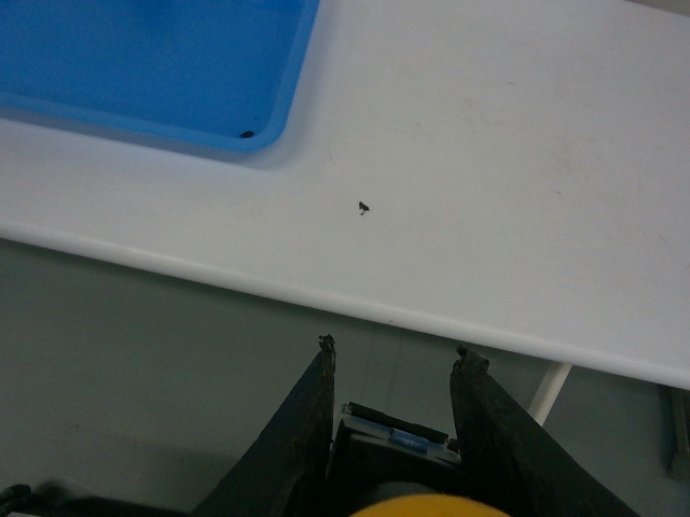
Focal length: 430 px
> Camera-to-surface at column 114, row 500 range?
about 86.6 centimetres
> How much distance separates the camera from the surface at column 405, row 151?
about 39.5 centimetres
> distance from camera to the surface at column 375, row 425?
about 9.4 centimetres
